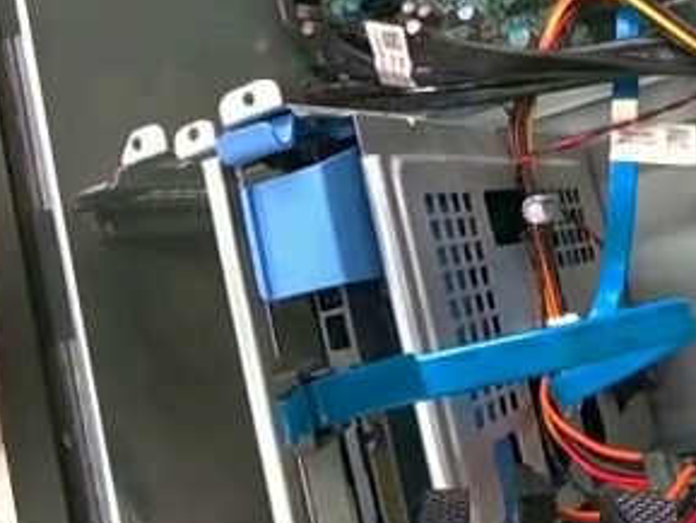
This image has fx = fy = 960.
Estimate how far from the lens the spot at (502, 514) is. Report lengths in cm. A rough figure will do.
23cm
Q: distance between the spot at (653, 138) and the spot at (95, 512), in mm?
174mm
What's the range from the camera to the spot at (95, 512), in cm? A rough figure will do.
24cm
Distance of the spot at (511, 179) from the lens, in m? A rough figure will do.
0.27m
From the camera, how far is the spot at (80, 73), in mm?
262mm
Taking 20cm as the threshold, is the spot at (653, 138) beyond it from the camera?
yes
